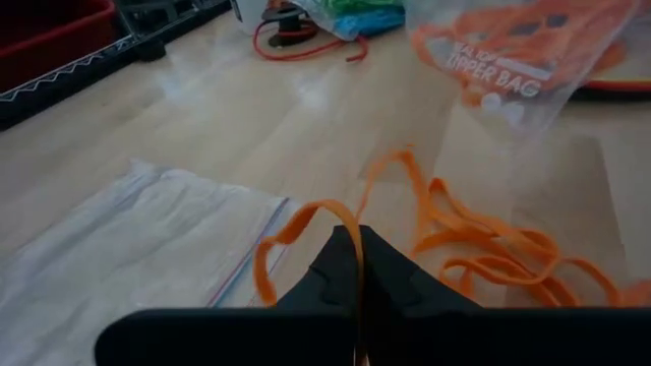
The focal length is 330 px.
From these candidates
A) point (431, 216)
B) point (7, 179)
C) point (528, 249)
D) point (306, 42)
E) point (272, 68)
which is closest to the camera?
point (528, 249)

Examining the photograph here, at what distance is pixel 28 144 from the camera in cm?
33.3

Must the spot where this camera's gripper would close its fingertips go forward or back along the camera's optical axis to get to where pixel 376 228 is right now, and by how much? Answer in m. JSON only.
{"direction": "forward", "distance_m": 0.063}

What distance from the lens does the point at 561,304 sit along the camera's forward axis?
127 millimetres

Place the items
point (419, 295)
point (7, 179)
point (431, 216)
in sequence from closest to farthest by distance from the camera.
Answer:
point (419, 295), point (431, 216), point (7, 179)

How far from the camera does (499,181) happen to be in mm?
182

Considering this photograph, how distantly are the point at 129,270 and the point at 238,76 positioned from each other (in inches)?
10.10

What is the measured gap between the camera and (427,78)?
0.290m

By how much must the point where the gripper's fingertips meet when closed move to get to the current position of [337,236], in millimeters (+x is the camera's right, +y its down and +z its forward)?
(-7, -4, -10)

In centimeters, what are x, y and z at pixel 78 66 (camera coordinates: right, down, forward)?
(-35.3, -16.9, 46.1)

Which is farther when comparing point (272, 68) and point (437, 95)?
point (272, 68)

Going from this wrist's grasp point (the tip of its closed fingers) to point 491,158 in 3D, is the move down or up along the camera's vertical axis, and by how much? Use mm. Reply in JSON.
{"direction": "up", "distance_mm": 36}

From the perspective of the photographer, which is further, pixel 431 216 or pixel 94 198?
pixel 94 198

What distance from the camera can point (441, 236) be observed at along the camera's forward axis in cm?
15.9

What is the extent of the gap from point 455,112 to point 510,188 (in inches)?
3.37

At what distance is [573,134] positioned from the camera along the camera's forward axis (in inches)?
7.92

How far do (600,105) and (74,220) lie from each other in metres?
0.364

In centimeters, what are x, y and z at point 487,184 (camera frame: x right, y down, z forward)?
(8.9, -0.1, 18.3)

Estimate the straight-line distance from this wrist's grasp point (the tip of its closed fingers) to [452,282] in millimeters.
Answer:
59

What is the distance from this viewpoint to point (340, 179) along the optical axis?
0.207 m

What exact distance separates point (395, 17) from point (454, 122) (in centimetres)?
22.3

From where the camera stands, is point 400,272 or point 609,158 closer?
point 400,272

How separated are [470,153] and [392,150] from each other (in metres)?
0.049

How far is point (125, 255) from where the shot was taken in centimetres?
18.8

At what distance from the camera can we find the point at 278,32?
1.481ft

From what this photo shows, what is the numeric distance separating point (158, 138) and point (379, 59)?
228 millimetres

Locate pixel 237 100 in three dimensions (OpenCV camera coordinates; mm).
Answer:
(-89, -84, 323)
